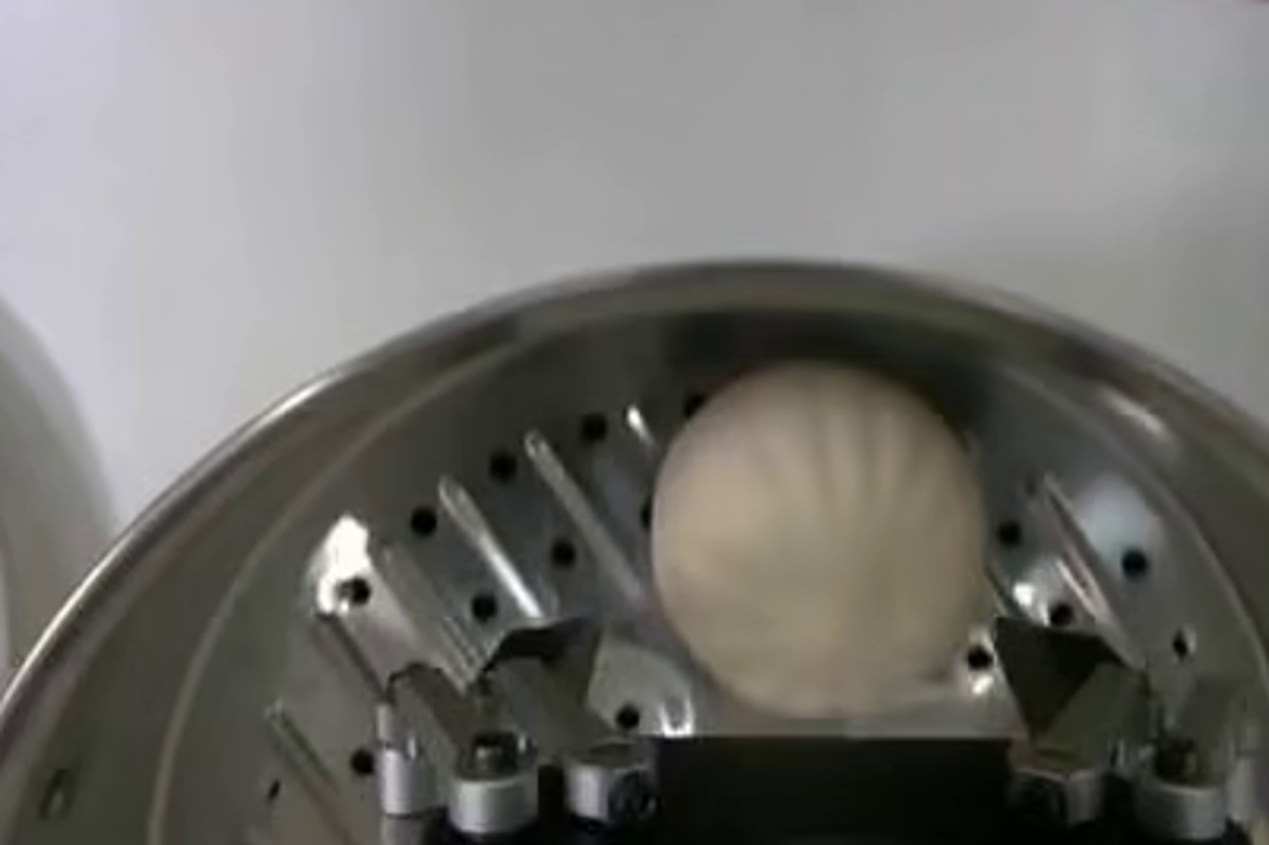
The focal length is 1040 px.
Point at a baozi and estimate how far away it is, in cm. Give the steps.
Location: (821, 533)
Edges: (650, 539), (988, 539)
Apparent size = 988 − 650 = 338 px
Physical size ≈ 7.3 cm
Distance from the camera = focal length × physical size ÷ apparent size = 1040 × 7.3 ÷ 338 = 22.5 cm
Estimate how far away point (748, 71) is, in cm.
39.0
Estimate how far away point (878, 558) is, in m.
0.21
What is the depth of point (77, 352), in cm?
37.5
